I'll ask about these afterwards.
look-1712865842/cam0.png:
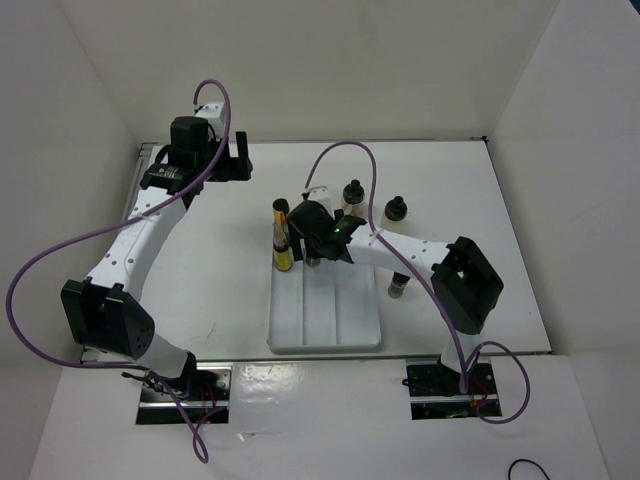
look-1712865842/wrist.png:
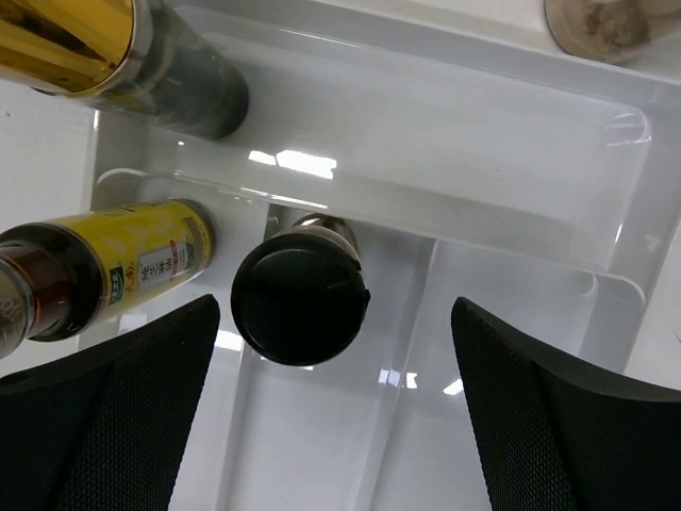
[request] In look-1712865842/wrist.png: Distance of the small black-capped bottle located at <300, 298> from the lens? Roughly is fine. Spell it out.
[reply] twelve centimetres
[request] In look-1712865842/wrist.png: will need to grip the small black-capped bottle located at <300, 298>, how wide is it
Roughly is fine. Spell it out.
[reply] four centimetres
